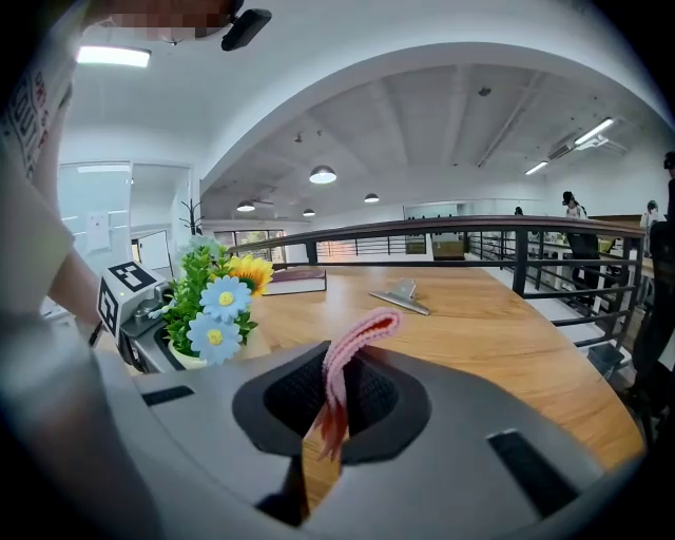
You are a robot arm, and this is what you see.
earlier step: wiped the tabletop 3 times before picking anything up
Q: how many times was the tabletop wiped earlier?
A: 3 times
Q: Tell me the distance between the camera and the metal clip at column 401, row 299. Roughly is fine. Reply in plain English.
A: The metal clip at column 401, row 299 sits about 37 cm away.
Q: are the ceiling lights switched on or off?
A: switched on
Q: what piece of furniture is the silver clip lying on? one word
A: table
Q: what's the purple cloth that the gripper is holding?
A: the cloth-like strip in the gripper is pink, not purple.
